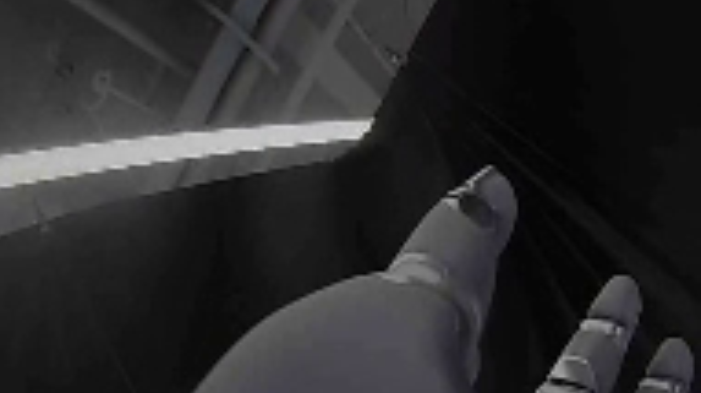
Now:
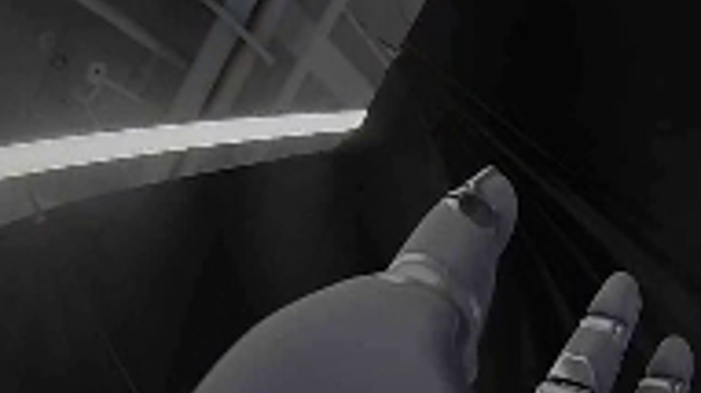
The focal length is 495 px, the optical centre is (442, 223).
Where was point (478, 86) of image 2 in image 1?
[485, 94]
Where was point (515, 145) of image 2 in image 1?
[520, 151]
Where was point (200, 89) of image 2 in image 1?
[205, 98]
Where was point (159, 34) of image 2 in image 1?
[165, 43]
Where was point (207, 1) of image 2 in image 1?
[212, 10]
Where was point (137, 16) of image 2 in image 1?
[143, 25]
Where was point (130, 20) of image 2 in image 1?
[135, 29]
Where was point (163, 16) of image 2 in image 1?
[168, 25]
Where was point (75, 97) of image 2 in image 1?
[80, 106]
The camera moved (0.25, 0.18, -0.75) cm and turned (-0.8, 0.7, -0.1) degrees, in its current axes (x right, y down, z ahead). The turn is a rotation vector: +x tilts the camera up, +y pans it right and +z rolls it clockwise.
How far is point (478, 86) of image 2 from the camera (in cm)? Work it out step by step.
In image 1: (485, 94)
Lens distortion: too large to triangulate
Depth by eye: about 153.6 cm
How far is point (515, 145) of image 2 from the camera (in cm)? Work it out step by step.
In image 1: (520, 151)
Lens distortion: too large to triangulate
Depth by eye: about 145.0 cm
